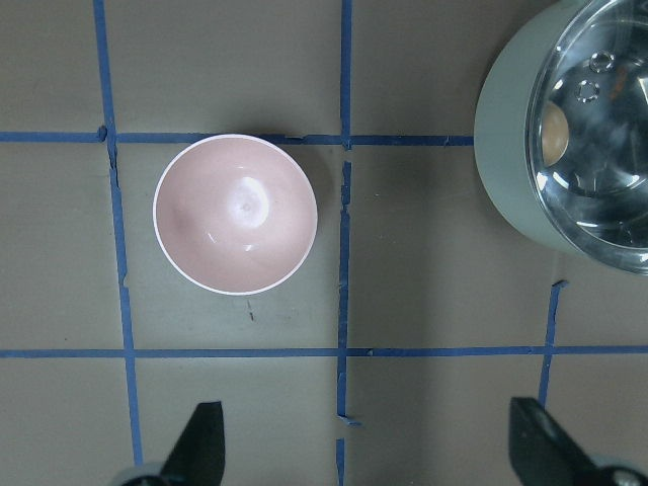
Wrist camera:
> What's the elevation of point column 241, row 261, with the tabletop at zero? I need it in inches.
1
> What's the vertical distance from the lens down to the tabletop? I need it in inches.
20
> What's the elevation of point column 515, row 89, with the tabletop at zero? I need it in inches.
4
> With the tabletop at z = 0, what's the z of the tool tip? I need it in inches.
14
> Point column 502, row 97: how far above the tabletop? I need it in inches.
3
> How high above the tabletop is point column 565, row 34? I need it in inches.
5
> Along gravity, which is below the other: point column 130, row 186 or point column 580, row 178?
point column 130, row 186
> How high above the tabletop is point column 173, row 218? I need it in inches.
2
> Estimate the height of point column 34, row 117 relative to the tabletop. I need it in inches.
0
